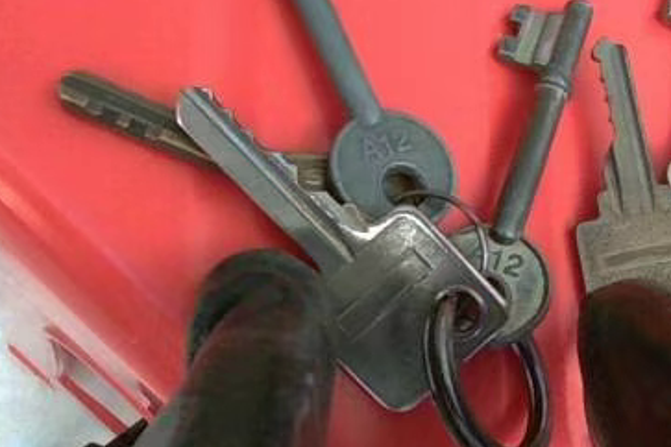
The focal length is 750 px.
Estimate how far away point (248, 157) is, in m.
0.101
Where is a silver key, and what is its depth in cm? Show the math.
Pixel: (390, 266)
Opposite edges: (189, 89), (425, 333)
Size in pixels = sqrt((425 - 189)^2 + (333 - 89)^2) = 339 px
Real size ≈ 4.6 cm
Distance from the camera = focal length * real size / size in pixels = 750 * 4.6 / 339 = 10.2 cm
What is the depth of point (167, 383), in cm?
10.0
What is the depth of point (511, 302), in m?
0.114
